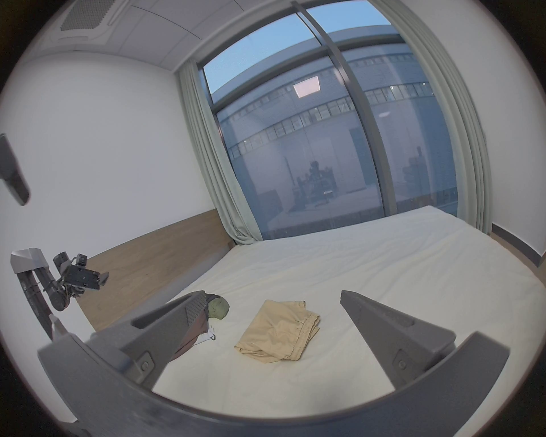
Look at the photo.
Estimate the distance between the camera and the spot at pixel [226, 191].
about 1457 mm
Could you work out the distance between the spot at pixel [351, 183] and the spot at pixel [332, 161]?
about 259 mm
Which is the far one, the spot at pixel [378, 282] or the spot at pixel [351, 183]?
the spot at pixel [351, 183]
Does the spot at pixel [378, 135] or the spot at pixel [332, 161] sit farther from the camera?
the spot at pixel [332, 161]
